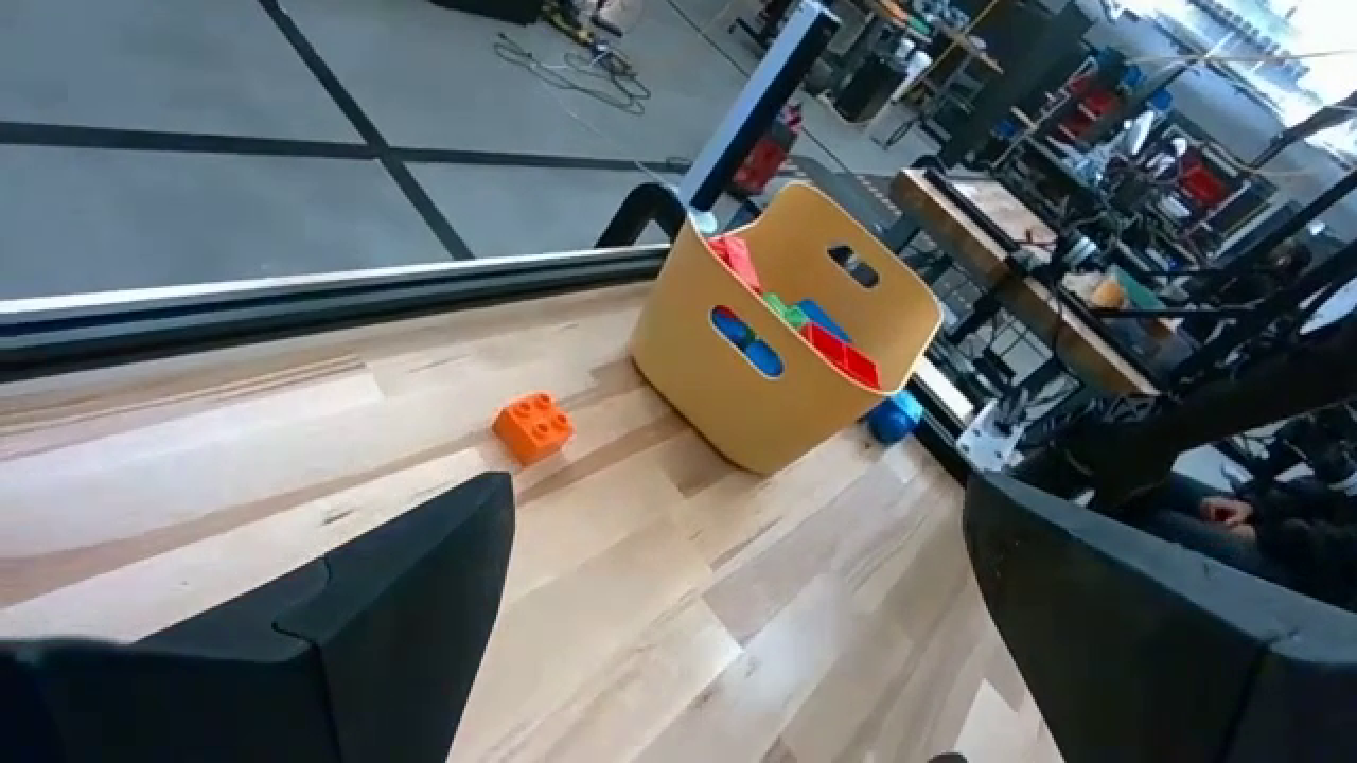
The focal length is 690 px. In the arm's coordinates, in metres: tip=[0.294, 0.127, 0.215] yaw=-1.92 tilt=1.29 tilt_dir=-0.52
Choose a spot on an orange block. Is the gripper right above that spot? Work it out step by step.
Orange block: at (533, 427)
Where the gripper would land: below the picture
Gap right in the picture ≈ 0.009 m
Gap up in the picture ≈ 0.216 m
Picture right, in the arm's axes = (cos(yaw), sin(yaw)) = (cos(-1.92), sin(-1.92)) = (-0.342, -0.940)
Picture up, in the arm's axes = (-sin(yaw), cos(yaw)) = (0.940, -0.342)
Move = gap right · picture right + gap up · picture up = 0.009 · (-0.342, -0.940) + 0.216 · (0.940, -0.342) = (0.200, -0.082) m
Goal = tip + move = (0.294, 0.127) + (0.200, -0.082) = (0.494, 0.045) m
Distance to move = √(0.200² + (-0.082)²) = 0.216 m
Lined up (within 0.02 m)? 0.216 ≥ 0.02, so no
